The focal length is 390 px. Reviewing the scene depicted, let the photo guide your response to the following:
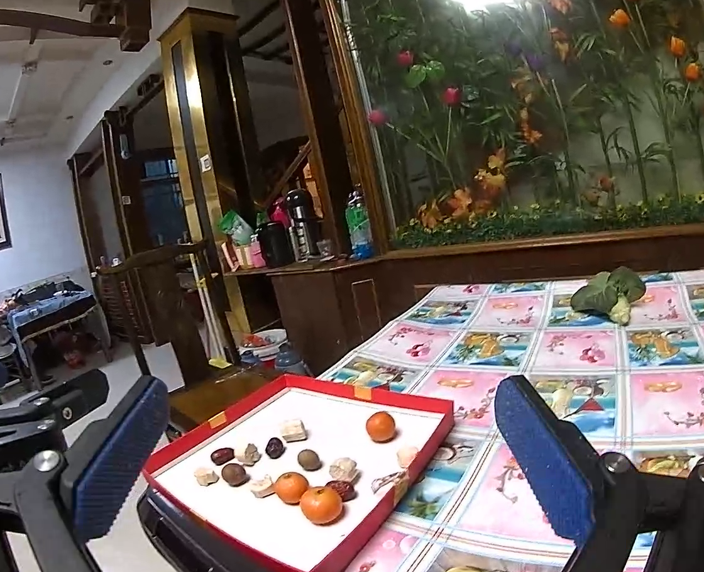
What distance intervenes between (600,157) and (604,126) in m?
0.13

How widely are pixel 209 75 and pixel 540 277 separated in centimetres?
225.9

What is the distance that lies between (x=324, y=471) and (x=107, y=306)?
4593 millimetres

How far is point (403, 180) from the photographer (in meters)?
1.74

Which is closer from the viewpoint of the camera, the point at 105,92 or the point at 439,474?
the point at 439,474

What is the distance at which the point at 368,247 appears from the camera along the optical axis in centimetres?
181.5

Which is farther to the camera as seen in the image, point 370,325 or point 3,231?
point 3,231

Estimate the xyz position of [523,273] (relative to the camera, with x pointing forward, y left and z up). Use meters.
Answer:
(1.439, -0.684, 0.044)

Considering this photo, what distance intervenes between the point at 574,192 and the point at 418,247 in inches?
29.07

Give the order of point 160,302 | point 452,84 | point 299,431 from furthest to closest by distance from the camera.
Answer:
point 452,84 > point 160,302 > point 299,431

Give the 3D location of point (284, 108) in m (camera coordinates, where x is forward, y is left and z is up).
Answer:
(4.939, 0.923, 2.472)

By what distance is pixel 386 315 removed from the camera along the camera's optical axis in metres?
1.87

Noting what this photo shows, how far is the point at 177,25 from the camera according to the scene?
6.685 ft

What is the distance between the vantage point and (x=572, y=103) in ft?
3.97

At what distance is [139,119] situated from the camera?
3392mm

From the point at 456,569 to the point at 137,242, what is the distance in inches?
156.10

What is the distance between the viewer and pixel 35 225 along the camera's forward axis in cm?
366.0

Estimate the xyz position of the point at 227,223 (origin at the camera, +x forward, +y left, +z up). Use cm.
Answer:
(215.6, 72.2, 36.2)

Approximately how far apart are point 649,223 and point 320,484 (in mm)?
1487

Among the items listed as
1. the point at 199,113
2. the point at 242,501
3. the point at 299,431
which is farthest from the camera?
the point at 199,113

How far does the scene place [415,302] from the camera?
5.794 feet

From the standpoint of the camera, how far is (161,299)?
1251 mm

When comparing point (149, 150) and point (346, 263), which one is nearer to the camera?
point (346, 263)
